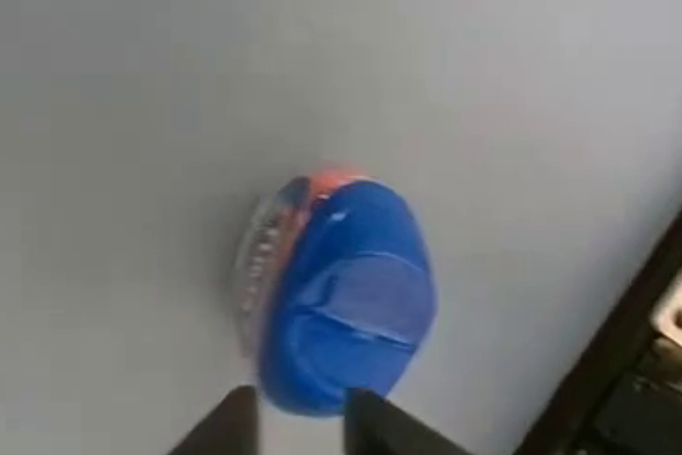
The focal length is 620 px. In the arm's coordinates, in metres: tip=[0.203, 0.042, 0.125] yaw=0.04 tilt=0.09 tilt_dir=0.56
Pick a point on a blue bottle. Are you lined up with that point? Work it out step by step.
Blue bottle: at (340, 296)
Spot straight below the gripper: (286, 341)
Offset right in the picture ≈ 0.013 m
Offset up in the picture ≈ 0.010 m
Picture right, in the arm's axes = (cos(yaw), sin(yaw)) = (cos(0.04), sin(0.04)) = (0.999, 0.040)
Picture up, in the arm's axes = (-sin(yaw), cos(yaw)) = (-0.040, 0.999)
Move = offset right × picture right + offset up × picture up = 0.013 × (0.999, 0.040) + 0.010 × (-0.040, 0.999) = (0.013, 0.011) m
Target = tip + move = (0.203, 0.042) + (0.013, 0.011) = (0.216, 0.053) m
Length of the move = √(0.013² + 0.011²) = 0.017 m
Lined up (within 0.02 m)? 0.017 < 0.02, so yes
